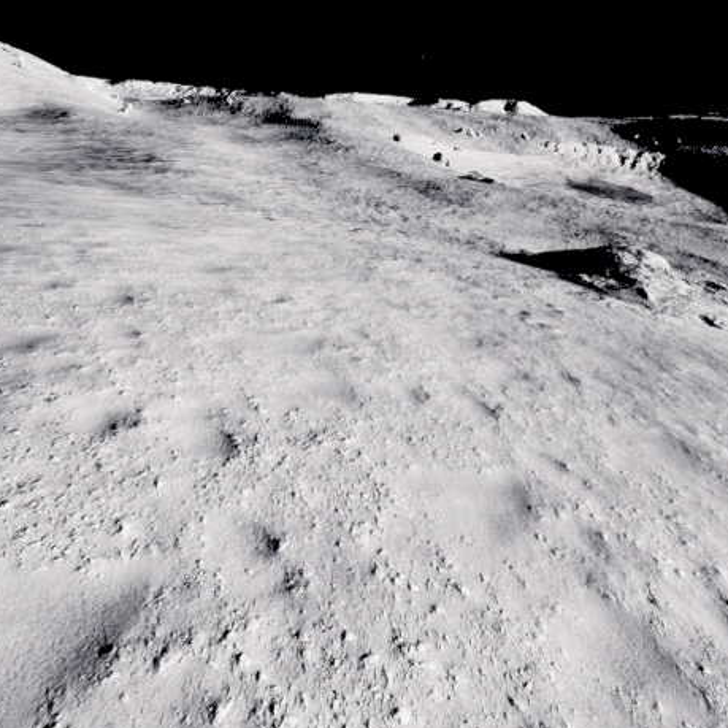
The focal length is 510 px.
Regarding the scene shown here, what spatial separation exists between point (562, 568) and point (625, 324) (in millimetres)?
15007

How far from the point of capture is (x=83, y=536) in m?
3.56

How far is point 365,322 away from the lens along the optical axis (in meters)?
10.3

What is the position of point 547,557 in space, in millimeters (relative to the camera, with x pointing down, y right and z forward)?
(1744, 1655, 4935)

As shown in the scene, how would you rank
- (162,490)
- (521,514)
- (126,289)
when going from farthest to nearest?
(126,289), (521,514), (162,490)

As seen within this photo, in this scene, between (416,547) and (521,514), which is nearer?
(416,547)

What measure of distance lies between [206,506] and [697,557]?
16.3 ft

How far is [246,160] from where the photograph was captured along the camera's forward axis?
229ft

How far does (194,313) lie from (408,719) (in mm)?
6539

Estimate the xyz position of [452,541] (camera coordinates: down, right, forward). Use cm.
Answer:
(157, 77, 474)

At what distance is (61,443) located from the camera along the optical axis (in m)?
4.36

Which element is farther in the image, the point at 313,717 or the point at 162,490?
the point at 162,490

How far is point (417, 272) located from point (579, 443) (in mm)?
11259

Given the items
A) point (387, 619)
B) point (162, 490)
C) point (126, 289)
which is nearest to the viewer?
point (387, 619)

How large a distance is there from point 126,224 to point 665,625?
1356cm

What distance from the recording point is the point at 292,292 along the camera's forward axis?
10.9 m

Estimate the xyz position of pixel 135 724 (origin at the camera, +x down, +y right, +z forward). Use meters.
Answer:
(1.84, -1.19, 2.65)

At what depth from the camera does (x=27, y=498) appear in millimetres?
3703

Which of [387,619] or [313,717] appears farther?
[387,619]

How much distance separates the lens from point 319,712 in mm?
3010

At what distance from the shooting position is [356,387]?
7222 mm

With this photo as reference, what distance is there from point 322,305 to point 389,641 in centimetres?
778

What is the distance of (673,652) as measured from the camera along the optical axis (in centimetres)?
431
